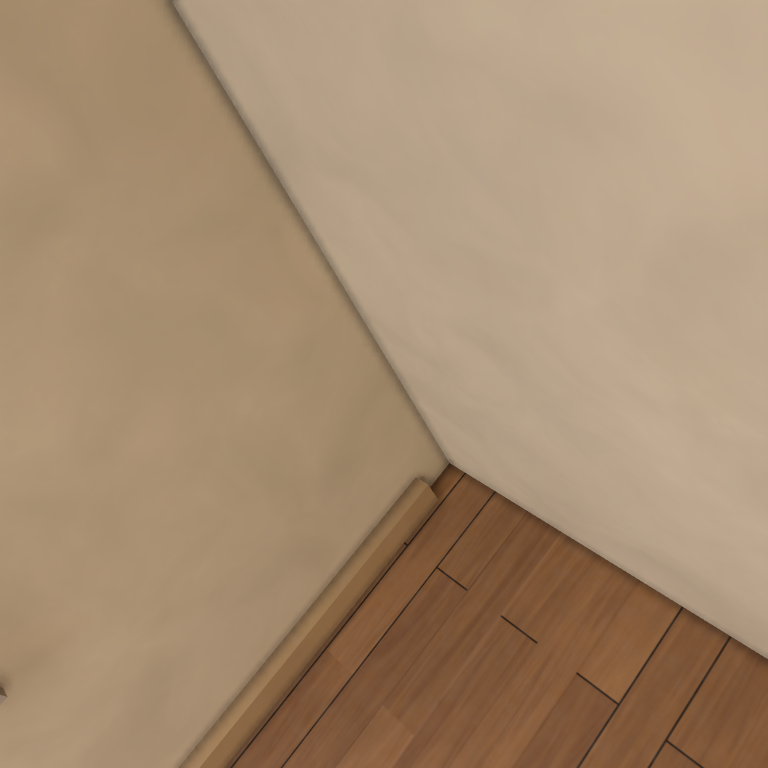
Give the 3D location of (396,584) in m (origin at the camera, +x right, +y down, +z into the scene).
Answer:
(0.043, 0.694, 2.379)

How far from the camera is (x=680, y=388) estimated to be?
3.651ft

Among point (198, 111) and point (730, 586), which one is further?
point (730, 586)

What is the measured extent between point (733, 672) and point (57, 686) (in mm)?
1769

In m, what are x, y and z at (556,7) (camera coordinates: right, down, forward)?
(0.178, -0.390, 0.711)

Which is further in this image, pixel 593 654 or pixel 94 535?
pixel 593 654

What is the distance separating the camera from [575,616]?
2105mm

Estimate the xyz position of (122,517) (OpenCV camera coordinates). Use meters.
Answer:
(-0.622, 0.317, 1.634)

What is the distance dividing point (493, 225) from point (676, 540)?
973 mm

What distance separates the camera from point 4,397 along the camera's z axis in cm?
132.8

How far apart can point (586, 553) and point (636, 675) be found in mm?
385

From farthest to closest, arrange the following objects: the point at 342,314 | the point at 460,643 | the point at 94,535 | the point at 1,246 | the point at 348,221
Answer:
the point at 460,643 → the point at 342,314 → the point at 94,535 → the point at 348,221 → the point at 1,246

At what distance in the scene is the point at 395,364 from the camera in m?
2.07

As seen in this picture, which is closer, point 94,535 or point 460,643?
point 94,535

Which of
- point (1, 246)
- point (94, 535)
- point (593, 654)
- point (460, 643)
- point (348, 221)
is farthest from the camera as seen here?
point (460, 643)

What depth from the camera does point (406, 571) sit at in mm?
2393

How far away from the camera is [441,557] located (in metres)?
2.38

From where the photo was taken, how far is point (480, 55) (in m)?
0.84

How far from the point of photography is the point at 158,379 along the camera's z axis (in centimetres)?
155.3

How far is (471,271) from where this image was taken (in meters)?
1.28

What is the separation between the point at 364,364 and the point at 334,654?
101.8 centimetres

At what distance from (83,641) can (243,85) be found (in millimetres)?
1354

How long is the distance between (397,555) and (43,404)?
1404mm
